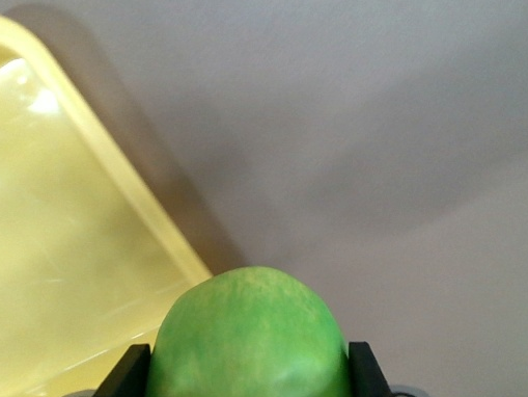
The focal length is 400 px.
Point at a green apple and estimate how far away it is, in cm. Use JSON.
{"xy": [249, 379], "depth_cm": 12.0}
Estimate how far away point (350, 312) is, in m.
0.34
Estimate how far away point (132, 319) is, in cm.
32.5
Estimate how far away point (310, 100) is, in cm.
26.2
